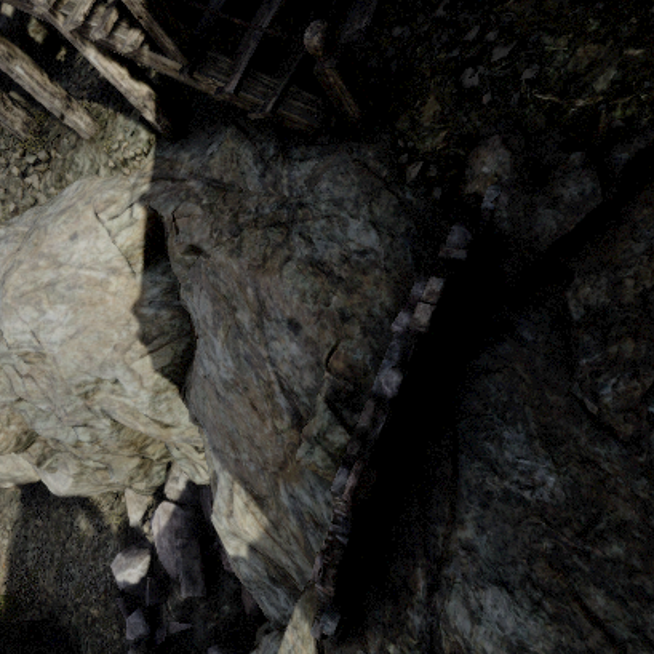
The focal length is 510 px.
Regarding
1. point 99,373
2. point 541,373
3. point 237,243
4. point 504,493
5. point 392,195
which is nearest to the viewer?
point 504,493

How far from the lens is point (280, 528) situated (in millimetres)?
5759

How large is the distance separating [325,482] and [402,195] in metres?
3.08

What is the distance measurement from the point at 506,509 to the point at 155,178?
22.2 ft

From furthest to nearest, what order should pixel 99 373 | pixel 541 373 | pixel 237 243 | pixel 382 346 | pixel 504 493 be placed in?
pixel 99 373 → pixel 237 243 → pixel 382 346 → pixel 541 373 → pixel 504 493

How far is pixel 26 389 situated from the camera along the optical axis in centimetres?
984

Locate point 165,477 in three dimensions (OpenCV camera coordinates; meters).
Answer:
(-3.76, 3.49, 11.34)

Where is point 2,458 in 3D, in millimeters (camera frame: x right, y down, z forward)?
(-9684, 3900, 14278)

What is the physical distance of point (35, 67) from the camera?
26.6 ft

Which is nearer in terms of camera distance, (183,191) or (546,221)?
(546,221)

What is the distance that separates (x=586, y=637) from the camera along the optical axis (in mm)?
3242

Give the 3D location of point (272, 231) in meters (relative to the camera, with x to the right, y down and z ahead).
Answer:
(-0.66, -1.10, 6.05)

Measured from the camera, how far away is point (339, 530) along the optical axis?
3692mm

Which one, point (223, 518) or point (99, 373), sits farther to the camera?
point (99, 373)

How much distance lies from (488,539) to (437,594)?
0.57 meters

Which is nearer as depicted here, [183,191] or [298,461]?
[298,461]

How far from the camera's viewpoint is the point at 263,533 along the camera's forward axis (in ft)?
19.7

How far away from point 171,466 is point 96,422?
7.08 ft

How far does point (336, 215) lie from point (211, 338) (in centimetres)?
225

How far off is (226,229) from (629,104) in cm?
428

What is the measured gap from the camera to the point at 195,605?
963cm

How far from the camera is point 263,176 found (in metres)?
6.56

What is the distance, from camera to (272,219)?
20.3 feet
